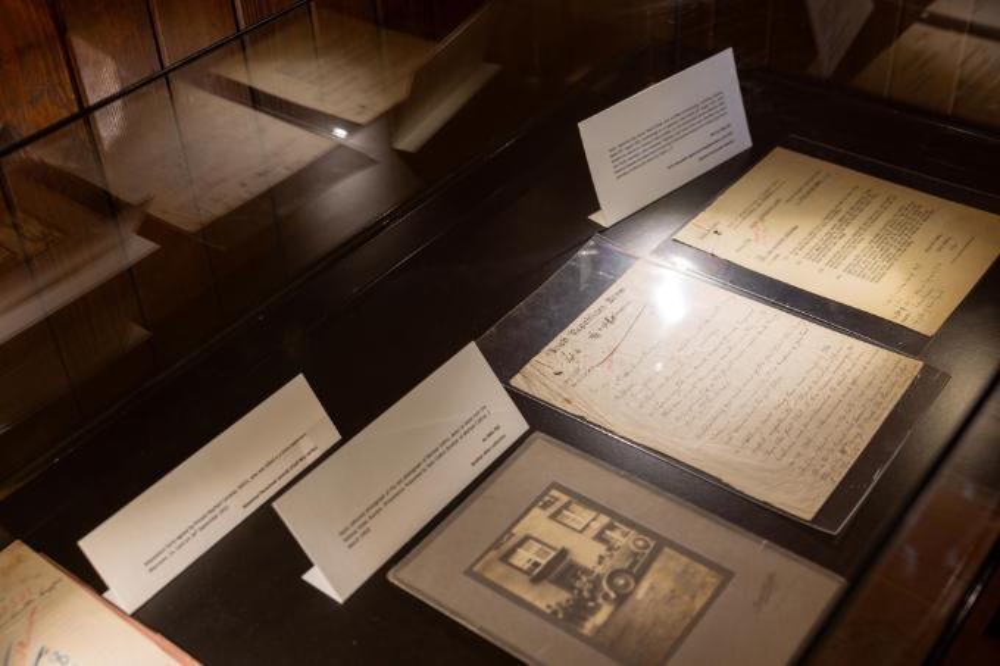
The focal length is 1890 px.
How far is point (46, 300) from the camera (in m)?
1.245
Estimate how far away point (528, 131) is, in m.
1.664
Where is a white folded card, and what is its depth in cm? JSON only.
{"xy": [400, 472], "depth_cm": 128.2}
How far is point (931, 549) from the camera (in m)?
1.017
